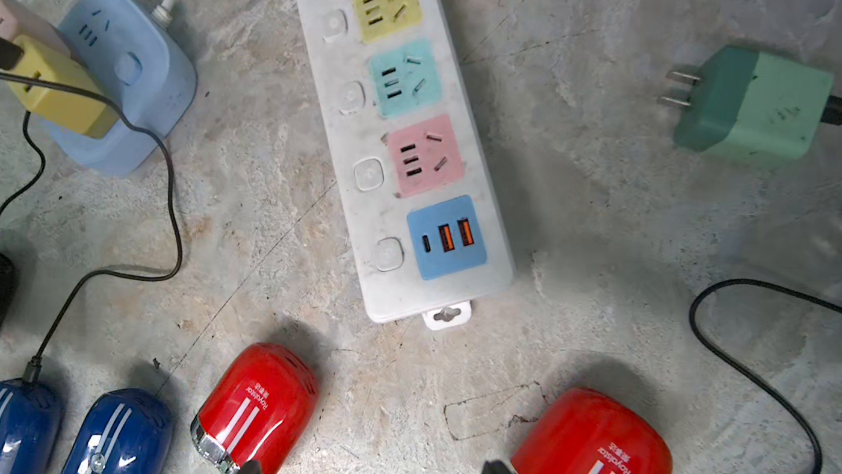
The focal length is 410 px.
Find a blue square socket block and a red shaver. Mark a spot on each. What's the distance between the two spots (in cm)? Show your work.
Blue square socket block: at (449, 249), depth ≈ 20.6 cm
Red shaver: at (249, 422), depth ≈ 22.2 cm
Gap in the image plane ≈ 13.8 cm
Depth gap = 22.2 - 20.6 = 1.6 cm
Straight-line distance = √(gap in the image plane² + depth gap²) = √(13.8² + 1.6²) = 13.9 cm
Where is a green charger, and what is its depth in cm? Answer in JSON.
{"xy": [755, 106], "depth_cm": 18.6}
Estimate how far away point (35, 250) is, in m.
0.30
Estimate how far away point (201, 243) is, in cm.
26.9
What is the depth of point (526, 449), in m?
0.20
